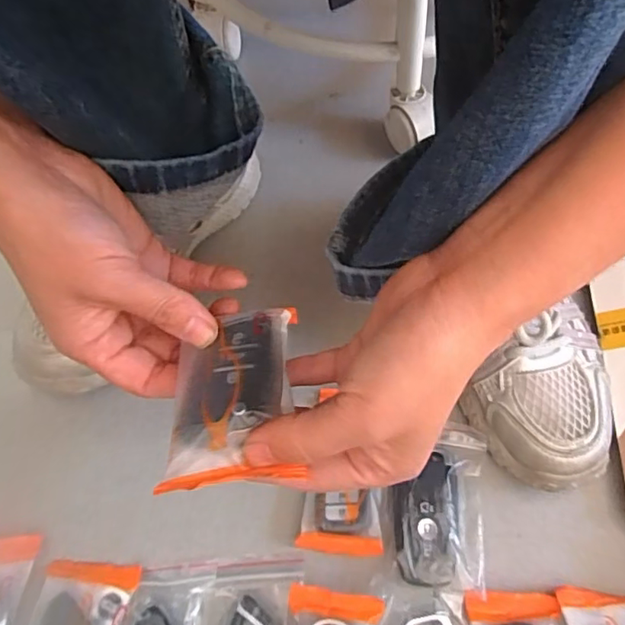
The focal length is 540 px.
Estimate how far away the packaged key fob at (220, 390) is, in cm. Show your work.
Edges: (230, 315), (229, 481)
Physical span ≈ 7.3 cm
Span in pixels = √((230 − 229)² + (481 − 315)²) = 166 px
Distance = focal length × physical span / span in pixels = 540 × 7.3 / 166 = 23.7 cm
